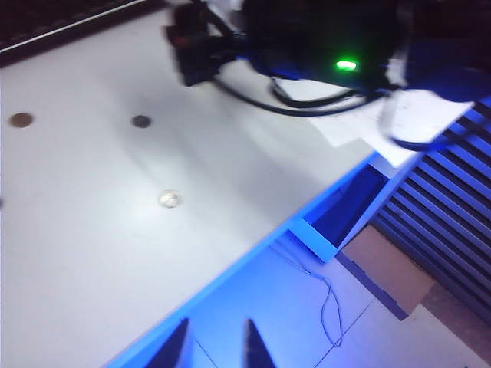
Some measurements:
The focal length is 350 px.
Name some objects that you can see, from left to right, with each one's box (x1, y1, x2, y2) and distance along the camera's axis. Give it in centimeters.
1. thin cable: [211, 77, 383, 117]; 42.5 cm
2. thin cable: [272, 248, 343, 347]; 113.8 cm
3. cardboard box: [338, 225, 435, 320]; 112.1 cm

